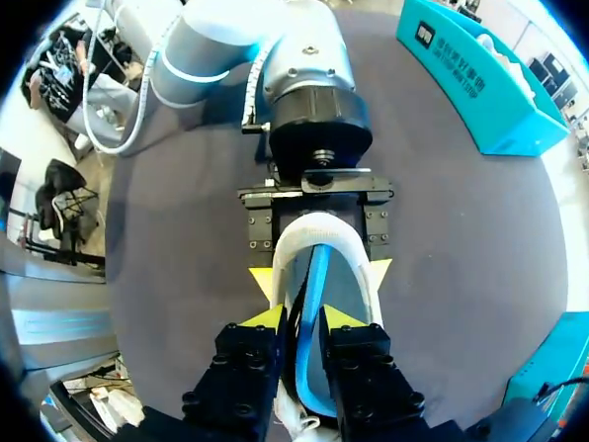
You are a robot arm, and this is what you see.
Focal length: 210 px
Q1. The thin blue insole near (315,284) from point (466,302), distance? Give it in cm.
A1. approx. 22.5cm

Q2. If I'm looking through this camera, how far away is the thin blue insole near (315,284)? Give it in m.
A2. approx. 0.106m

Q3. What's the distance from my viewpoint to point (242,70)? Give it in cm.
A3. approx. 29.9cm

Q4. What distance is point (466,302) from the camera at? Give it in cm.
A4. approx. 17.8cm

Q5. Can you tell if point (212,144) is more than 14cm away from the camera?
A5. yep

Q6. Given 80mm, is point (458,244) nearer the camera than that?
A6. nope

